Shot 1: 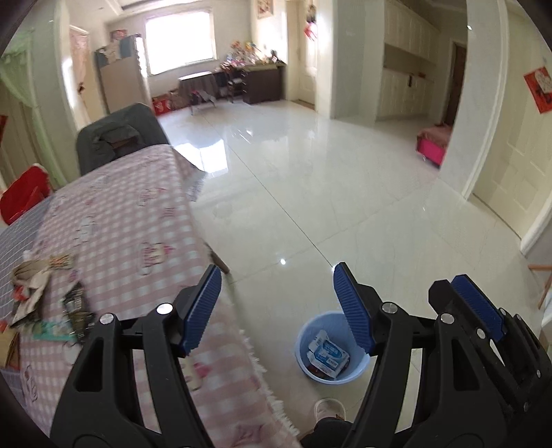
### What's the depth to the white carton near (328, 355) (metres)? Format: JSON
{"result_m": 0.6}

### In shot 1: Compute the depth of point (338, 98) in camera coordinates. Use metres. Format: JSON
{"result_m": 2.7}

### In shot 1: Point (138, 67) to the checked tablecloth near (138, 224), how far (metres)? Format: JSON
{"result_m": 3.7}

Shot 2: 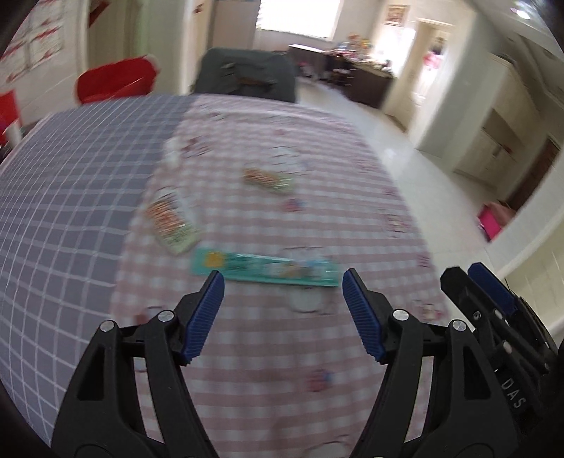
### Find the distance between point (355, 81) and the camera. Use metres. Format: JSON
{"result_m": 3.1}

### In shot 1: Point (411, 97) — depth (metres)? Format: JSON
{"result_m": 2.9}

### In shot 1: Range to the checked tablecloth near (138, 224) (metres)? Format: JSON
{"result_m": 0.3}

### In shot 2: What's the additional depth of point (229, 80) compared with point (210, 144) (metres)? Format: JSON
{"result_m": 0.6}

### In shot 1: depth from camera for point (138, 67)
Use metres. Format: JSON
{"result_m": 2.2}

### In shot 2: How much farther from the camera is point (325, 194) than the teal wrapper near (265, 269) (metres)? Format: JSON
{"result_m": 0.1}

